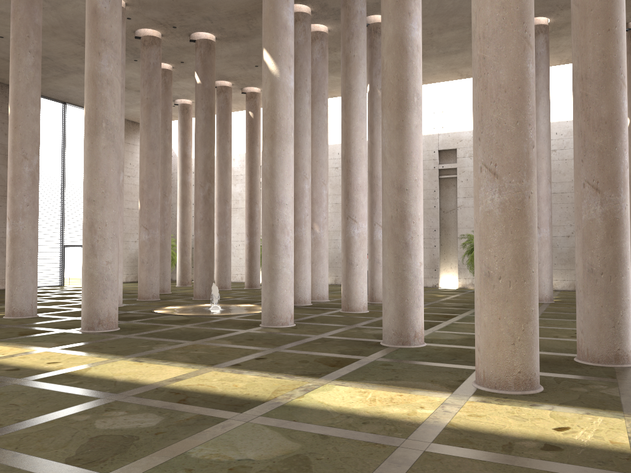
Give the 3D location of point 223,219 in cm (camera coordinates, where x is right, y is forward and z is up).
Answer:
(-458, 2734, 85)

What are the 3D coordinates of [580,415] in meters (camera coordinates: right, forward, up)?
(2.85, 5.88, -1.93)

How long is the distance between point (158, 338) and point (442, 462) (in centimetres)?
808

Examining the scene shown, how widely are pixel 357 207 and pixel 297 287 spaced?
3.99 m

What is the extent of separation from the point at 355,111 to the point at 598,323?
1010cm

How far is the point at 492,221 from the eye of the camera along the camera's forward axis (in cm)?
699

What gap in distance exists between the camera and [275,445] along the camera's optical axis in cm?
495

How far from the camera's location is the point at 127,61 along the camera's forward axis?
24.8 m

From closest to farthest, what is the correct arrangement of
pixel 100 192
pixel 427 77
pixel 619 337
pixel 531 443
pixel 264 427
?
1. pixel 531 443
2. pixel 264 427
3. pixel 619 337
4. pixel 100 192
5. pixel 427 77

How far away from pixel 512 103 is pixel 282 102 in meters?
7.37

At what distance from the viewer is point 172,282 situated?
3519 cm

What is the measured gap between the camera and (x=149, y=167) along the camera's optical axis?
21.1 metres

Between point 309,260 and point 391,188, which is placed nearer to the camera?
point 391,188

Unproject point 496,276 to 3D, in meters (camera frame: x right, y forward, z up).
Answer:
(2.30, 6.93, -0.51)

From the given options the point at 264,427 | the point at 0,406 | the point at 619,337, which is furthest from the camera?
the point at 619,337

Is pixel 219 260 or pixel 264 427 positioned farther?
pixel 219 260

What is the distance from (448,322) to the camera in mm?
14060

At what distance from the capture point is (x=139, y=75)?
2662 cm

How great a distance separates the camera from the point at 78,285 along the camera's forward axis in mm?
31603

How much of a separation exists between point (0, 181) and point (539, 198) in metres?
25.3

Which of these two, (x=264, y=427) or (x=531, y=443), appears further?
(x=264, y=427)

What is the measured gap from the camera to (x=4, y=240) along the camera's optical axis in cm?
2775

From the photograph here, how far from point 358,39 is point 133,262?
79.4 ft
